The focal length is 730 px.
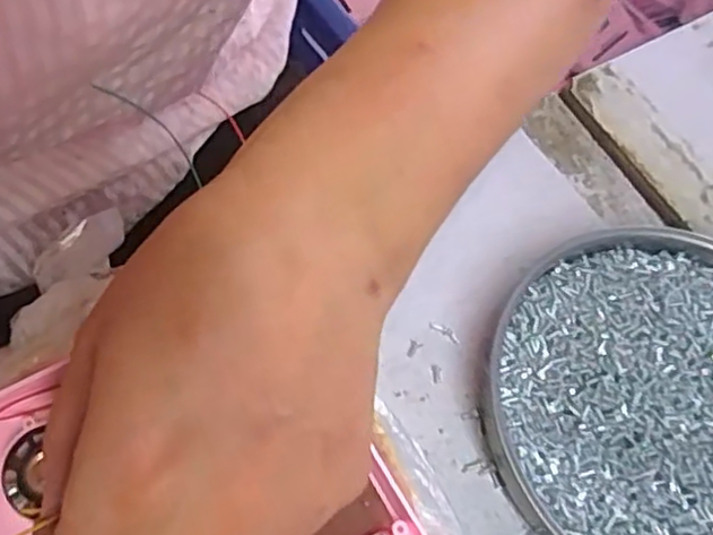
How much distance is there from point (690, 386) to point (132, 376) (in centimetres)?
22.6

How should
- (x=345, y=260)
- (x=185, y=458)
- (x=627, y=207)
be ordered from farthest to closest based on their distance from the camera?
(x=627, y=207), (x=345, y=260), (x=185, y=458)

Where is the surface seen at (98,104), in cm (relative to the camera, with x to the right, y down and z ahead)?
(-9.9, -6.2, 26.4)

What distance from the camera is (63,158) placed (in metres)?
0.295

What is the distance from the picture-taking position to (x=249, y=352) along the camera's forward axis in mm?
164

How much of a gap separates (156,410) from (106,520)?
0.027m

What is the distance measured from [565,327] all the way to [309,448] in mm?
155

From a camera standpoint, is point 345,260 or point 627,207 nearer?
point 345,260

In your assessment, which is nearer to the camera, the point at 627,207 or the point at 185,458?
the point at 185,458

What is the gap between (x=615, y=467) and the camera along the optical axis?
284mm

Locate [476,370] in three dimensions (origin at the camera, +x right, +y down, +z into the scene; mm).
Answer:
(44, 40, 298)

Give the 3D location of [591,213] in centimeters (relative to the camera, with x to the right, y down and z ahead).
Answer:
(9.8, -2.4, 33.9)

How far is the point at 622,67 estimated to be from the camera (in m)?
0.362

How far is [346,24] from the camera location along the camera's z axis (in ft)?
2.280

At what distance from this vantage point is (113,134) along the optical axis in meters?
0.312

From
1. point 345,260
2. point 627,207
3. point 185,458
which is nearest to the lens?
point 185,458

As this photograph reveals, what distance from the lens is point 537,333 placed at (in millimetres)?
295

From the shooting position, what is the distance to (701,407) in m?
0.300

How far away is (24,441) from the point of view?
0.216 metres

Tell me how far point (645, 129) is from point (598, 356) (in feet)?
0.385

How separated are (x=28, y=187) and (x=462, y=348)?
0.189m

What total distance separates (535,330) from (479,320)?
2.3 cm
